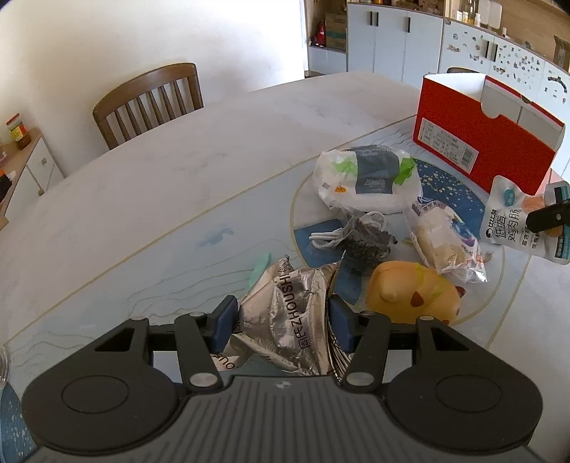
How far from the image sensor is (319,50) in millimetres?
2451

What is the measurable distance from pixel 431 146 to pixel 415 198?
147 millimetres

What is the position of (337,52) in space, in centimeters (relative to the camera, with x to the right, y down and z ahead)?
(58.2, -193.2, 226.8)

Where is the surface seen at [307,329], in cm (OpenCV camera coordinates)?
(1.3, 4.8, 13.0)

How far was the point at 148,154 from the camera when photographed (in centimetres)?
38.8

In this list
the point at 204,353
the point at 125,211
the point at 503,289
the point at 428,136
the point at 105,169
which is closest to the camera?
the point at 204,353

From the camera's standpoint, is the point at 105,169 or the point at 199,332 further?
the point at 105,169

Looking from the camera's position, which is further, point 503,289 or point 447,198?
point 447,198

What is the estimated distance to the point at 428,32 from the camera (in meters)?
1.373

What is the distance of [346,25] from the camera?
6.383 ft

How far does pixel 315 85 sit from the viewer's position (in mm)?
533

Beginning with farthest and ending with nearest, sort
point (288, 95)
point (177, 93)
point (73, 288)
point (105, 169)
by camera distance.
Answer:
point (177, 93) > point (288, 95) > point (105, 169) > point (73, 288)

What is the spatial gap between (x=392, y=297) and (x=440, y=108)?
0.286 metres

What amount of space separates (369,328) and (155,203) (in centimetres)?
29.8

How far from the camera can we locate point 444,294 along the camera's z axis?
156mm

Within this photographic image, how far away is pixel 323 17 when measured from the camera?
2169 millimetres

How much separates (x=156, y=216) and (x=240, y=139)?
178 millimetres

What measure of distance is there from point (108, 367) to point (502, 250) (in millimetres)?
334

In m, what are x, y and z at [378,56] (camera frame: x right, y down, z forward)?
(0.892, -1.658, 1.922)

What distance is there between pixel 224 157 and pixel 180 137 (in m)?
0.126

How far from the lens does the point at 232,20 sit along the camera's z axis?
86.1 cm

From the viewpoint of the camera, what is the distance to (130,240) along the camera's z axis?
0.267 metres

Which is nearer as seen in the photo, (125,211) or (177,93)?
(125,211)
